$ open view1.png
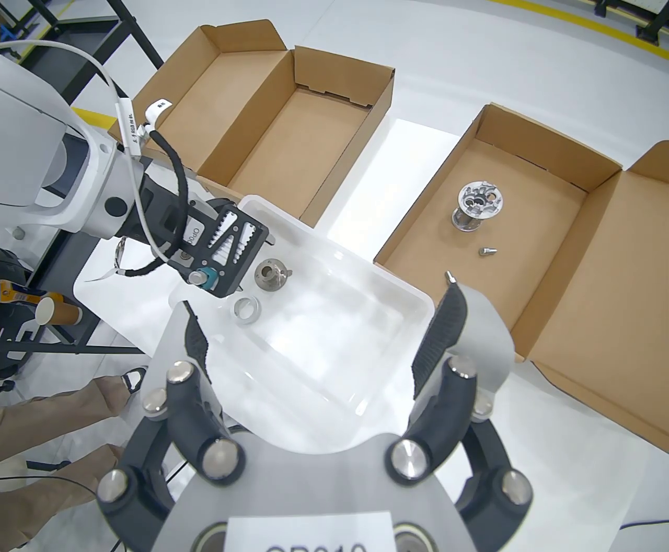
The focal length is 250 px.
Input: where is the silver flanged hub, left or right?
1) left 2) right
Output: 2)
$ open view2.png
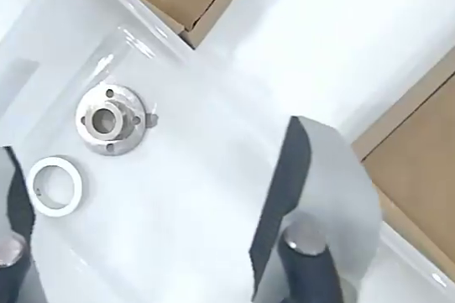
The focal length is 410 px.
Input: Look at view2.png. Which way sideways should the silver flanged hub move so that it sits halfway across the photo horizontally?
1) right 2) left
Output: 1)
